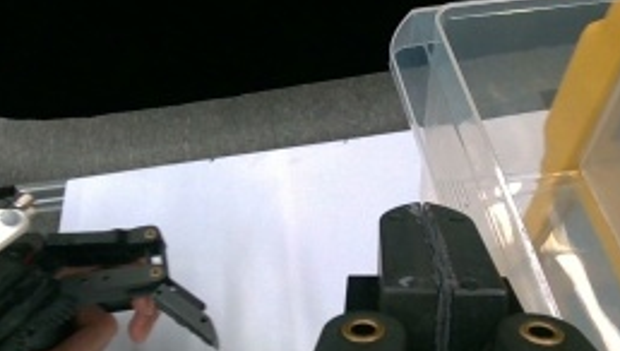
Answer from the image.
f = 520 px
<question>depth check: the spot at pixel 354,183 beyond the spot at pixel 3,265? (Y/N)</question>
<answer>Y</answer>
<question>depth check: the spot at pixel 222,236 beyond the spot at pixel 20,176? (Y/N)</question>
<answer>N</answer>
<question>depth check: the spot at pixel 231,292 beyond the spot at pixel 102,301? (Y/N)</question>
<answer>Y</answer>
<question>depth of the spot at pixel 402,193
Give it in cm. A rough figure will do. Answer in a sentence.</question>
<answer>The distance from the camera to the spot at pixel 402,193 comes out to 46 cm.</answer>
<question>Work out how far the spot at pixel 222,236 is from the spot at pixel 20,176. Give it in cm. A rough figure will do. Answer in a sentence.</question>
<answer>As the crow flies, the spot at pixel 222,236 to the spot at pixel 20,176 is 104 cm.</answer>
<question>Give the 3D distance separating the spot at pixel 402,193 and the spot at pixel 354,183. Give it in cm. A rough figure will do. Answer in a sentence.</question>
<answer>The actual distance between the spot at pixel 402,193 and the spot at pixel 354,183 is close to 4 cm.</answer>
